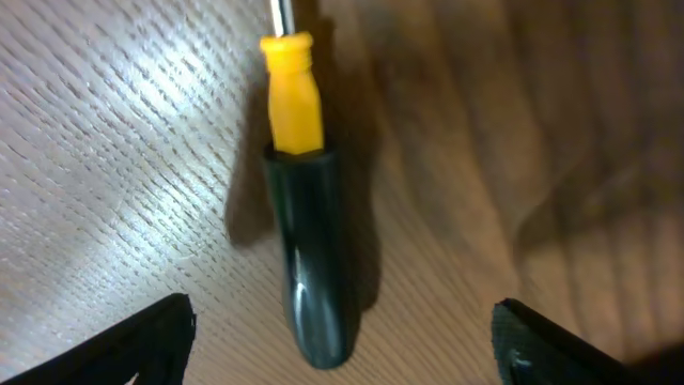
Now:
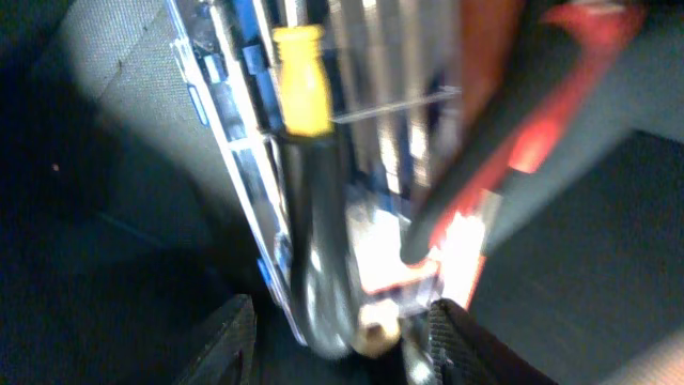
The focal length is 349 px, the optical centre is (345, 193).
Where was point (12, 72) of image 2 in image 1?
out of view
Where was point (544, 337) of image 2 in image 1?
out of view
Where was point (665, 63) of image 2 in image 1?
out of view
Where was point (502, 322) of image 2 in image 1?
out of view
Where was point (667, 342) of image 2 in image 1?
out of view
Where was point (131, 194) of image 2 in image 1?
out of view
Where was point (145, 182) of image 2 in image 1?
out of view
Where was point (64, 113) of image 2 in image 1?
out of view
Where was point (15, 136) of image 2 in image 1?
out of view
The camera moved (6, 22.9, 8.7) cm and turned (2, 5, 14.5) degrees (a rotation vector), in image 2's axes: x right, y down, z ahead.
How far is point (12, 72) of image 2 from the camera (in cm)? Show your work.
Same point in image 1: out of view, so can't triangulate
Depth by eye ~ 10.4 cm
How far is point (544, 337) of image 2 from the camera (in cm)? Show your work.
Same point in image 1: out of view, so can't triangulate
Depth by eye ~ 13.4 cm
